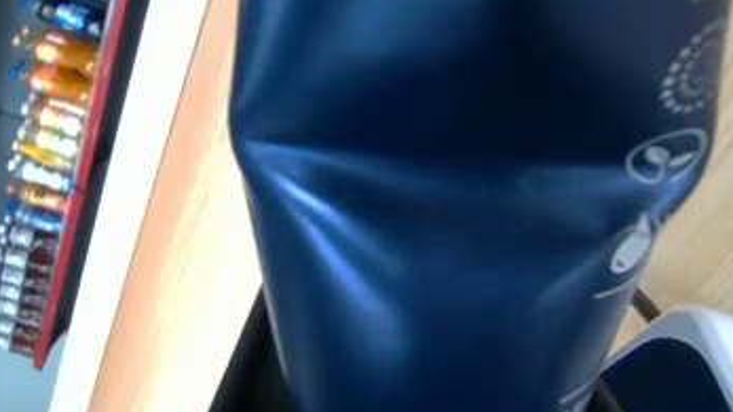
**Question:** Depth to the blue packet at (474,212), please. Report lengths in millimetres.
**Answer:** 49 mm

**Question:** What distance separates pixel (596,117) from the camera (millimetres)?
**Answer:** 47 mm

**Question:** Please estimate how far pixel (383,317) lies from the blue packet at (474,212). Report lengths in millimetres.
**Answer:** 11 mm

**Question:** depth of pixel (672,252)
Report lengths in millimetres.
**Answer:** 222 mm

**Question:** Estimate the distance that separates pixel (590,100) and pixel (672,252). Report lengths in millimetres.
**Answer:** 195 mm

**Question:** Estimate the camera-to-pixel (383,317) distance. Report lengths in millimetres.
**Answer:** 52 mm

